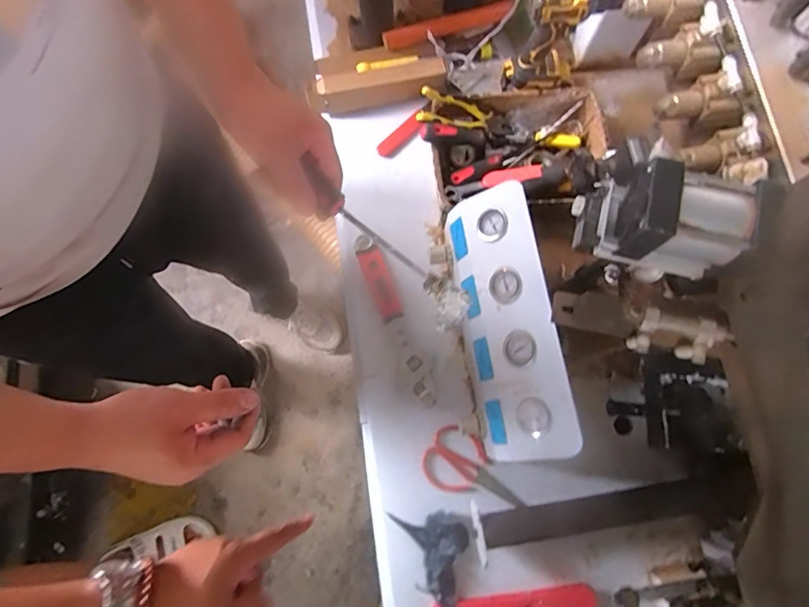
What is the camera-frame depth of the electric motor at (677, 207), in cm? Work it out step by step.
Edges: (575, 198), (753, 238)
Actual size parallel to the image plane ~ 18.0 cm
Size in the image = sqrt((753 - 575)**2 + (238 - 198)**2) = 182 px
Focal length ~ 480 px
Depth = focal length * actual size / size in the image = 480 * 18.0 / 182 = 47.5 cm
